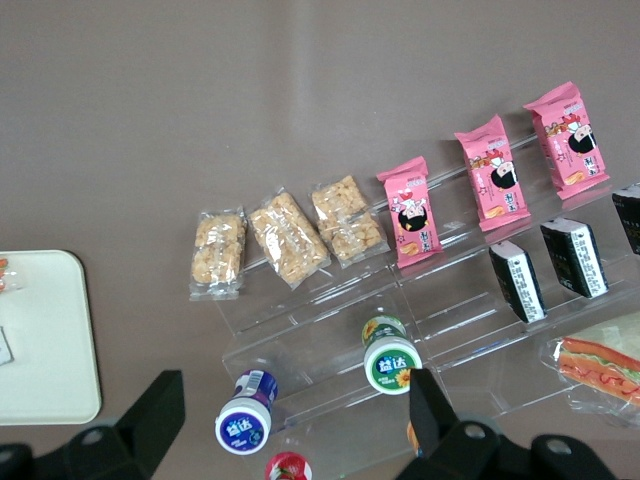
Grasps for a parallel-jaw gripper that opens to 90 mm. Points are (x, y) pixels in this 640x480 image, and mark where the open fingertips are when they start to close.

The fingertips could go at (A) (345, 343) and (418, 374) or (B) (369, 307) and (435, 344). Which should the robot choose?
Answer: A

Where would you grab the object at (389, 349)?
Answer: [[356, 340], [410, 363]]

